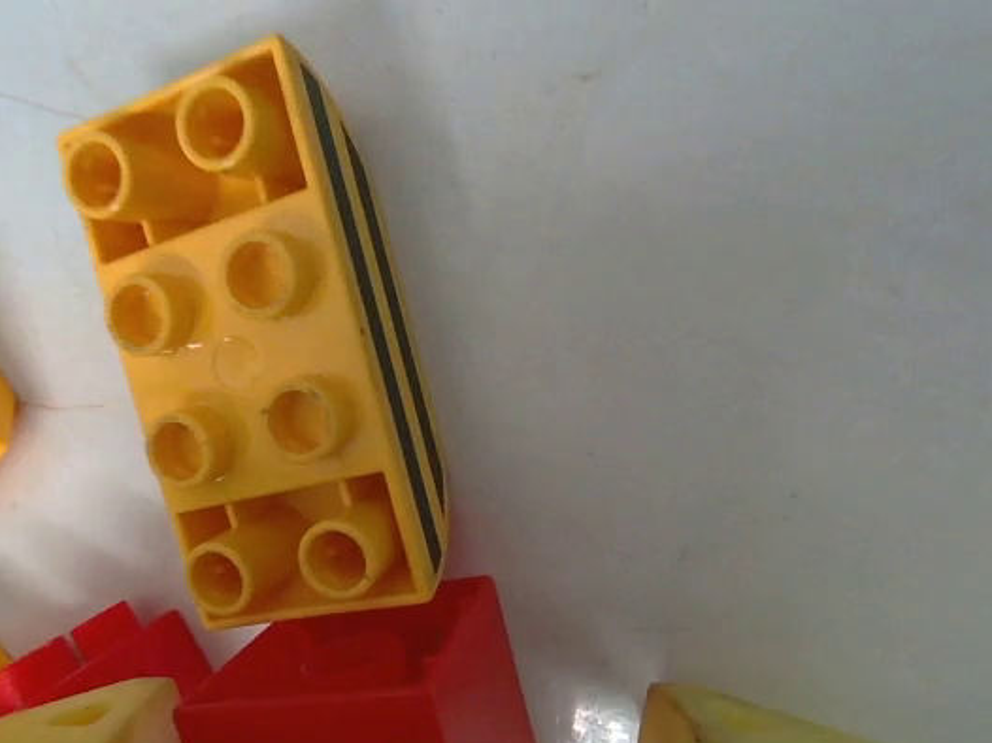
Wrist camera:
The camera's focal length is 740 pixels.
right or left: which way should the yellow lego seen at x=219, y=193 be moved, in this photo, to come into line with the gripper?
right
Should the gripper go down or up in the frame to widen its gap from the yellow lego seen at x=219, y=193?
down
